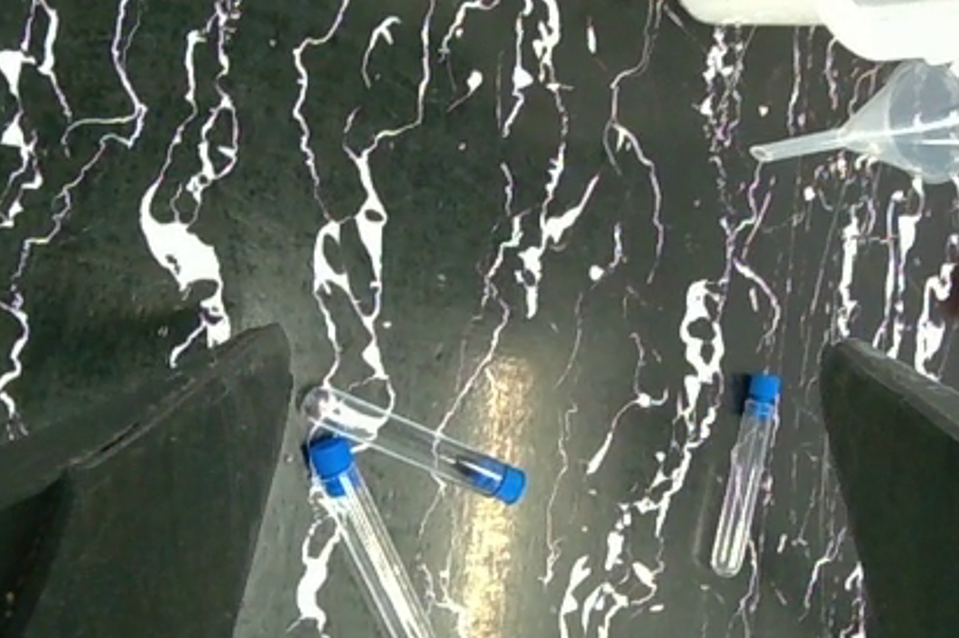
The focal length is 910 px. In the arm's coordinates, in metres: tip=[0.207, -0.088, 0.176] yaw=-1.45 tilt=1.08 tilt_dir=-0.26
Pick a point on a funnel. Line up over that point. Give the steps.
Funnel: at (918, 122)
Going straight down, the gripper lands at: (253, 331)
Gap right in the picture ≈ 0.298 m
Gap up in the picture ≈ 0.103 m
Picture right, in the arm's axes = (cos(yaw), sin(yaw)) = (cos(-1.45), sin(-1.45)) = (0.121, -0.993)
Picture up, in the arm's axes = (-sin(yaw), cos(yaw)) = (0.993, 0.121)
Move = gap right × picture right + gap up × picture up = 0.298 × (0.121, -0.993) + 0.103 × (0.993, 0.121) = (0.138, -0.283) m
Target = tip + move = (0.207, -0.088) + (0.138, -0.283) = (0.345, -0.371) m
Length of the move = √(0.138² + (-0.283)²) = 0.315 m
Already lined up (within 0.02 m)? 0.315 ≥ 0.02, so no
